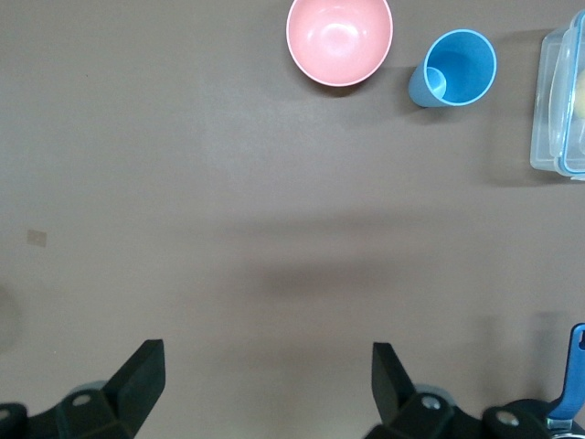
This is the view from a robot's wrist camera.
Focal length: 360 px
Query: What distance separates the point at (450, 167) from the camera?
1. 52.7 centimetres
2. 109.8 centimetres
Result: 1
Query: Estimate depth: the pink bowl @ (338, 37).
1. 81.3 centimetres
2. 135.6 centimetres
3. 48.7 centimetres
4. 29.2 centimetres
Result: 3
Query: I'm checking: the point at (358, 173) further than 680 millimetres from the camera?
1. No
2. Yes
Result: 1
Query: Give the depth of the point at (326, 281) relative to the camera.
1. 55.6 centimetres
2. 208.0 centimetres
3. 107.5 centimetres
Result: 1
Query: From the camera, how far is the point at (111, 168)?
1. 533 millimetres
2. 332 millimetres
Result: 1
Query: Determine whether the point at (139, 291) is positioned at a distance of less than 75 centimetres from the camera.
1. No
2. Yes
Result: 2
